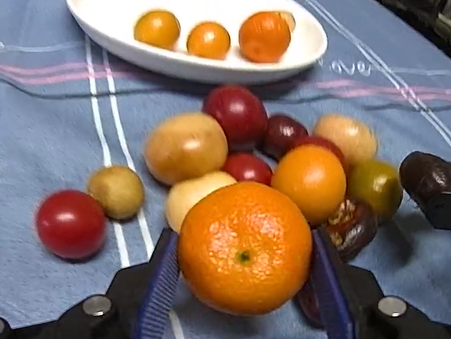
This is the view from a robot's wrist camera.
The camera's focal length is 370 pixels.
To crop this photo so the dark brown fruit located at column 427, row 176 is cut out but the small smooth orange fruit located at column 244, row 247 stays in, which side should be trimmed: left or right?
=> right
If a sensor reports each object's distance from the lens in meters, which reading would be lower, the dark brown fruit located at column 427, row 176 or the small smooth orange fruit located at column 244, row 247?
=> the small smooth orange fruit
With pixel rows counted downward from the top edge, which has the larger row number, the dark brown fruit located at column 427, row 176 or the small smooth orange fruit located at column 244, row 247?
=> the small smooth orange fruit
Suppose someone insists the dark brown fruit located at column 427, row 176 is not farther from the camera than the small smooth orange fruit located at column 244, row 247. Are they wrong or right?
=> wrong
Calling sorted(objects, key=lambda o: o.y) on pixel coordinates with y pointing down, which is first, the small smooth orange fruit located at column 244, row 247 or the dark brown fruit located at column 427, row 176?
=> the dark brown fruit
